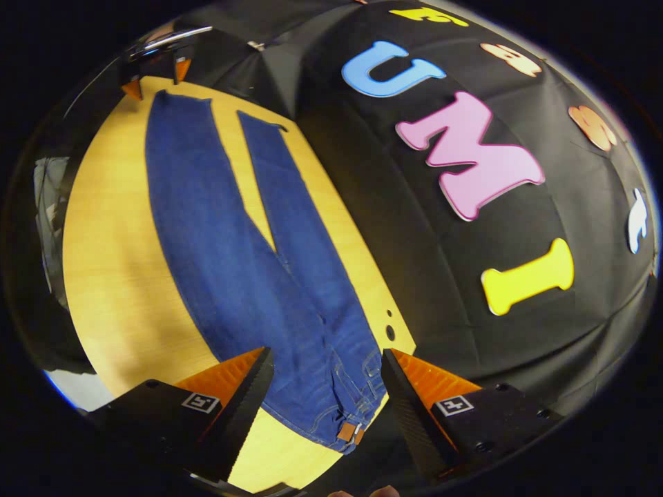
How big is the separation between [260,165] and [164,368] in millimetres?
482

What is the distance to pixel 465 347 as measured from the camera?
509 mm

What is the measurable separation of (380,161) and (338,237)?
0.289 metres

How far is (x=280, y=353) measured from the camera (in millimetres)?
251

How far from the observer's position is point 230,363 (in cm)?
10.3

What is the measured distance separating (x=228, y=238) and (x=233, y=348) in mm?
169

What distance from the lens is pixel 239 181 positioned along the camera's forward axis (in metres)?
0.384

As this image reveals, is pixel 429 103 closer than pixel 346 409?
No

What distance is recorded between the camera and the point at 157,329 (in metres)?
0.155

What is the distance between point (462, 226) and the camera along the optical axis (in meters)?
0.486

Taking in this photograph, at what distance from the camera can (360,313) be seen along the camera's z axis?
472 mm

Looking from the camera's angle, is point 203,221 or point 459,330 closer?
point 203,221

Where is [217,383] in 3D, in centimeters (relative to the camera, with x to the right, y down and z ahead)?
(-5.7, 7.6, 7.9)

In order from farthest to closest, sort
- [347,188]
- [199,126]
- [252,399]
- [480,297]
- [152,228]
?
[347,188]
[480,297]
[199,126]
[152,228]
[252,399]

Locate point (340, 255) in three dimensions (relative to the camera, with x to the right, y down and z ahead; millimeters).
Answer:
(22, 21, 549)

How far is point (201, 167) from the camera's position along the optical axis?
30.2 cm

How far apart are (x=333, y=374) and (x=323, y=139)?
81.5 cm

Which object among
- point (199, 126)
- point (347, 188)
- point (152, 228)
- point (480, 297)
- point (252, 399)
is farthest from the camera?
point (347, 188)

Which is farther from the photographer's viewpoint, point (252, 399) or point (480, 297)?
point (480, 297)

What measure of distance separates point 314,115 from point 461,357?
3.641 ft

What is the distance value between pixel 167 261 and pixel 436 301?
0.636 metres

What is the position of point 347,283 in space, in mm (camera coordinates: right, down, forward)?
(37, 90, 494)

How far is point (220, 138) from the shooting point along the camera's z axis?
39.3 centimetres
